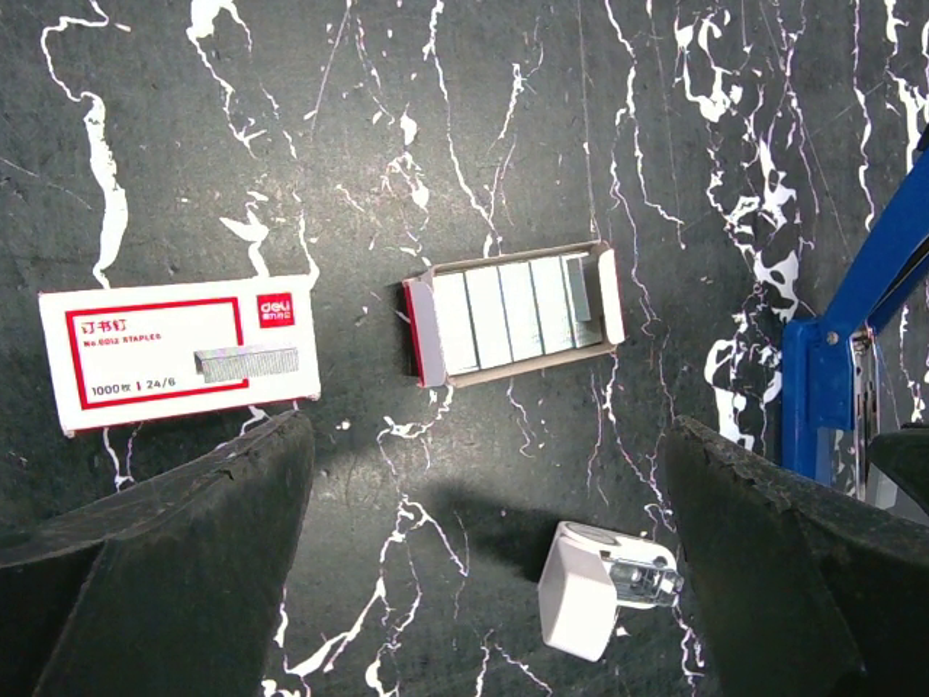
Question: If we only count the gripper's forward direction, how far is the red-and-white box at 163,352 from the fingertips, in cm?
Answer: 2.9

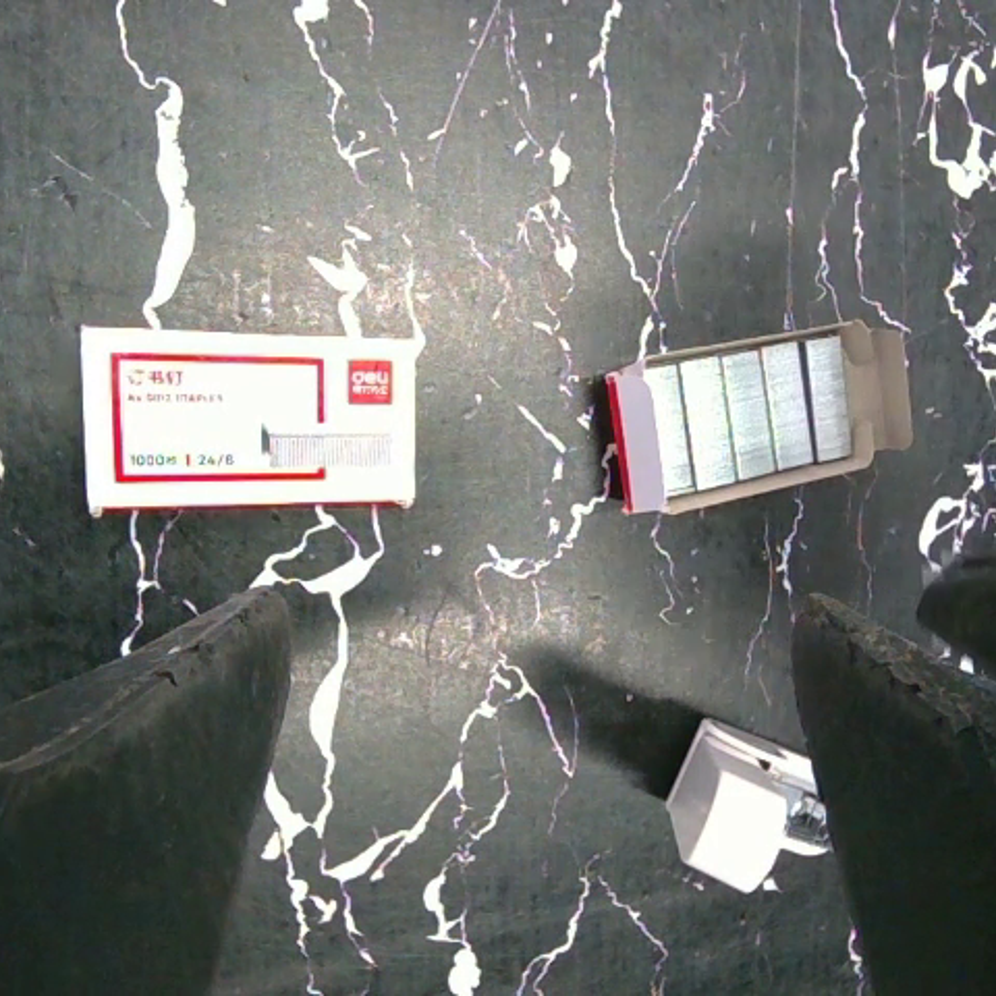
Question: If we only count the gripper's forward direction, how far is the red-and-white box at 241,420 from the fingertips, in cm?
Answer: 5.5

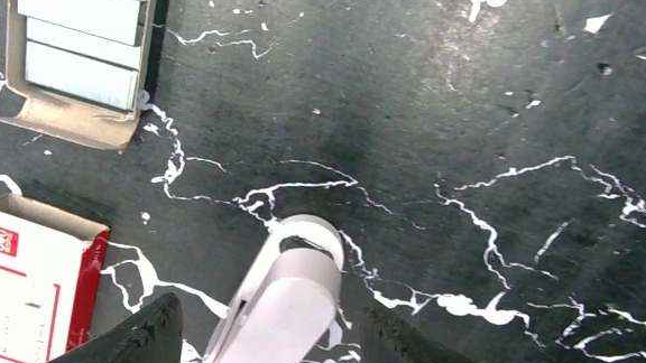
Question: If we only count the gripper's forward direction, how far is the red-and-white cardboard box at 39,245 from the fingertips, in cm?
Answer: 2.3

